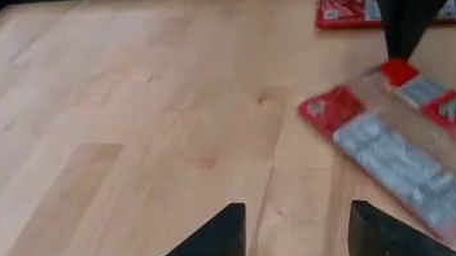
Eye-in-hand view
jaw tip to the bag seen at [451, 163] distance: 221 mm
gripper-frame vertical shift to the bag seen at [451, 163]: down 50 mm
